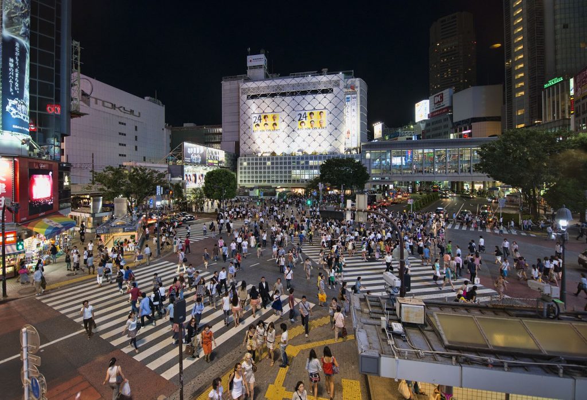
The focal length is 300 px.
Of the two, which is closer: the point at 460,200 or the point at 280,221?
the point at 280,221

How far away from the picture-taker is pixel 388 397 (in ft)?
25.5

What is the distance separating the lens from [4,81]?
20.8m

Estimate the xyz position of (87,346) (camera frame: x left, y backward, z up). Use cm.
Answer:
(728, -1073, -520)

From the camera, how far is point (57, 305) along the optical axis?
14.7 metres

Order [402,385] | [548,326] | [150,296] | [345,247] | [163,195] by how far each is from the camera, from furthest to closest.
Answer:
[163,195] > [345,247] > [150,296] > [402,385] > [548,326]

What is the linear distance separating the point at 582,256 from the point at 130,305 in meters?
26.8

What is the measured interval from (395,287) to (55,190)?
28.3 meters

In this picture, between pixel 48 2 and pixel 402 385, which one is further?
pixel 48 2

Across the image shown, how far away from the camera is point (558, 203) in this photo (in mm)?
33094

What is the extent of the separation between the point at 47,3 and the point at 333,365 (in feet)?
146

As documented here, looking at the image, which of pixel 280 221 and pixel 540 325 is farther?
pixel 280 221

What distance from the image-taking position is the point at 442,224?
29234 mm

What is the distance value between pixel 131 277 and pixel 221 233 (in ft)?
52.0

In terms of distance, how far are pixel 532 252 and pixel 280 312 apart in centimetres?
2243

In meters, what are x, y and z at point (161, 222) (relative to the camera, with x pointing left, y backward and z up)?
(15.47, -35.56, -2.58)

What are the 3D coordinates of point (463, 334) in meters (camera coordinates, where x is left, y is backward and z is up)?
(-3.61, -6.45, -2.85)

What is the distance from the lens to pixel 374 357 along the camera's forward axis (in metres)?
5.89

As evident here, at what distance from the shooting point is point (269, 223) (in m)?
37.9

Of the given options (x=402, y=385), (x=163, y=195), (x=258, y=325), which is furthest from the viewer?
(x=163, y=195)

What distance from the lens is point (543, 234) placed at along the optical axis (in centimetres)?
3178

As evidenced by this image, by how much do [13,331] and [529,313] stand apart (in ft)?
57.4

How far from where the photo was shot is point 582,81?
215 ft
